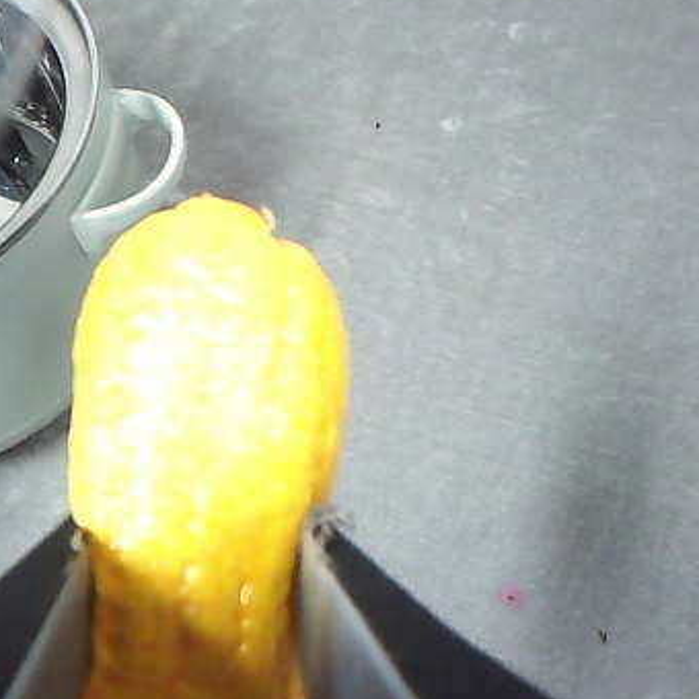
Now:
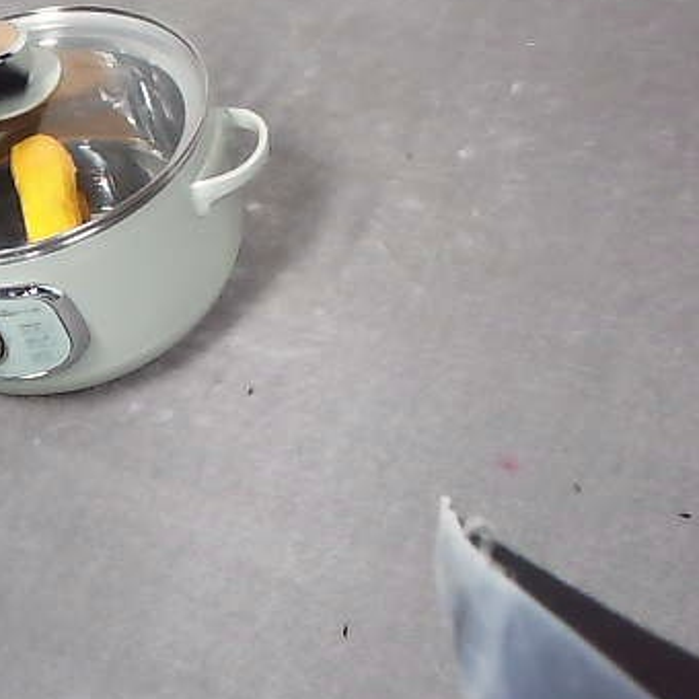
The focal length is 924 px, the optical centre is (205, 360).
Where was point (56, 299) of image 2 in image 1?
out of view
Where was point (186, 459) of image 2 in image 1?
hidden
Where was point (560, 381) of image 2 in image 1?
[577, 470]
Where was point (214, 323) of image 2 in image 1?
hidden
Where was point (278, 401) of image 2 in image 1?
hidden
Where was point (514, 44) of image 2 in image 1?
out of view
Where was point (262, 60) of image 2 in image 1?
out of view
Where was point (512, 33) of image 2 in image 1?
out of view
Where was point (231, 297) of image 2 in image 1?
hidden
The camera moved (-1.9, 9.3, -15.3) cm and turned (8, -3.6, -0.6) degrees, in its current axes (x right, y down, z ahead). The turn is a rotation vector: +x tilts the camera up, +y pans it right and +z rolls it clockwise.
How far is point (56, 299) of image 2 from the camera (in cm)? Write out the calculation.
Match in image 1: out of view, so can't triangulate
Estimated depth ≈ 50.1 cm
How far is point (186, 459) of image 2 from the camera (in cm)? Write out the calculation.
Match in image 1: hidden, so can't triangulate
Estimated depth ≈ 54.9 cm
